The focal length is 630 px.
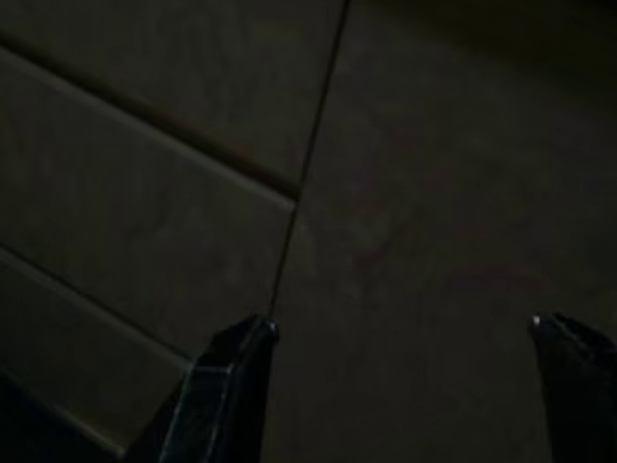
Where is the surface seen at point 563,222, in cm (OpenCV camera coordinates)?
(14.8, -0.6, 35.3)

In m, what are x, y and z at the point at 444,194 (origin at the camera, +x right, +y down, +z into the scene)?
(0.084, -0.024, 0.382)

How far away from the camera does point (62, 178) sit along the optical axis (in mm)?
561

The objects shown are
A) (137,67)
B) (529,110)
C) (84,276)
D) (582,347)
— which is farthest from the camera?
(84,276)

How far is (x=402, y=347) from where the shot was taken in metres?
0.459

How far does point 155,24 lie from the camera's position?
1.393 feet

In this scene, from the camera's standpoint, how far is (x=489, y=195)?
0.368 m

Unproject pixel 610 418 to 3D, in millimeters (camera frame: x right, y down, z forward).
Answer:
(39, 24, 77)

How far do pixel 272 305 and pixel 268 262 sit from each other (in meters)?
0.043

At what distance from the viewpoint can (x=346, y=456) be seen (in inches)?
22.02

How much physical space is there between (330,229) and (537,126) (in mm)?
159

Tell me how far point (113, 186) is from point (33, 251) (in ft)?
0.572

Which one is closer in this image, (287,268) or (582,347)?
(582,347)

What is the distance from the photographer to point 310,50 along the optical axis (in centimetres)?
37.5

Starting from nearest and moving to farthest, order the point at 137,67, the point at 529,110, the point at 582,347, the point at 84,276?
1. the point at 582,347
2. the point at 529,110
3. the point at 137,67
4. the point at 84,276

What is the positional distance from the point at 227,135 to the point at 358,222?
0.360 feet

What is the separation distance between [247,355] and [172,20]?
0.367 metres

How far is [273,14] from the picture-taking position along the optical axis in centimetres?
37.7

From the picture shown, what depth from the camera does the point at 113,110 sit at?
48.5 centimetres

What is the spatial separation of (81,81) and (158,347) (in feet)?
0.866

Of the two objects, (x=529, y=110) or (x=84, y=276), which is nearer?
(x=529, y=110)

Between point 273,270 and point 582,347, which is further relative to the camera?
point 273,270

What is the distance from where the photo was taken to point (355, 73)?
1.210ft
